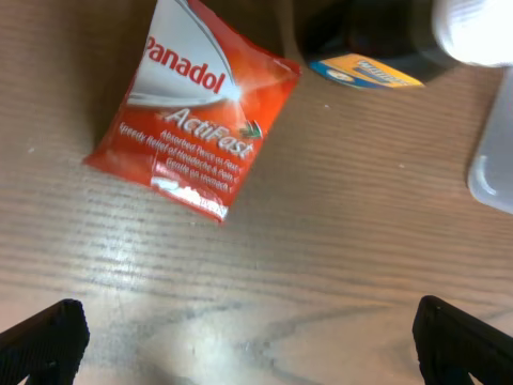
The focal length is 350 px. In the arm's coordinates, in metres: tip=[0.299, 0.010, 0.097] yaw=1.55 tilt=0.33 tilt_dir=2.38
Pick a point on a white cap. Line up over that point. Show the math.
White cap: at (492, 32)
Going straight down, the gripper lands at: (197, 212)
Error right in the image ≈ 0.068 m
Error up in the image ≈ 0.076 m
Image right, in the arm's axes = (cos(yaw), sin(yaw)) = (cos(1.55), sin(1.55)) = (0.021, 1.000)
Image up, in the arm's axes = (-sin(yaw), cos(yaw)) = (-1.000, 0.021)
Move = error right × image right + error up × image up = 0.068 × (0.021, 1.000) + 0.076 × (-1.000, 0.021) = (-0.075, 0.070) m
Target = tip + move = (0.299, 0.010) + (-0.075, 0.070) = (0.224, 0.080) m
Length of the move = √((-0.075)² + 0.070²) = 0.103 m
Lined up before the move (within 0.02 m)? 0.103 ≥ 0.02, so no
